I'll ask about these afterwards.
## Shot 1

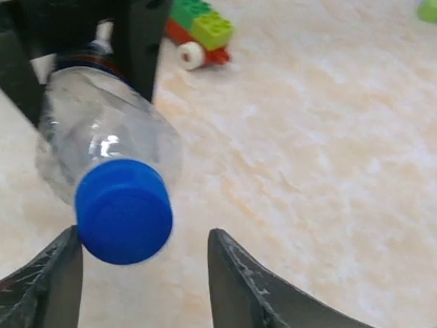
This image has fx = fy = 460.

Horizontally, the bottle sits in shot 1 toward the left.
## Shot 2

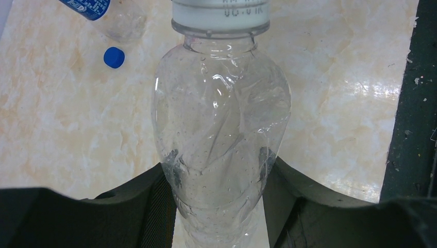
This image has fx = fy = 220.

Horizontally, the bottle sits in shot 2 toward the left.
